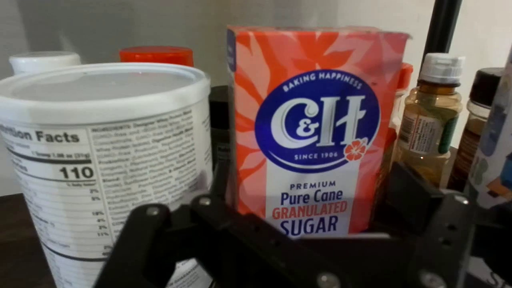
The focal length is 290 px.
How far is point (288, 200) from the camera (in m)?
0.188
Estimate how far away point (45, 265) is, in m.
0.218
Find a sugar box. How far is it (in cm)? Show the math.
Position in the image: (316, 128)
Edges: (233, 131), (384, 134)
Size in pixels = √((384 − 233)² + (134 − 131)²) = 151 px
Real size ≈ 9.4 cm
Depth = focal length × real size ÷ size in pixels = 290 × 9.4 ÷ 151 = 18.1 cm
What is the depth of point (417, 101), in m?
0.250
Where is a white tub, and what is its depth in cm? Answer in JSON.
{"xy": [107, 159], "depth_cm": 12.1}
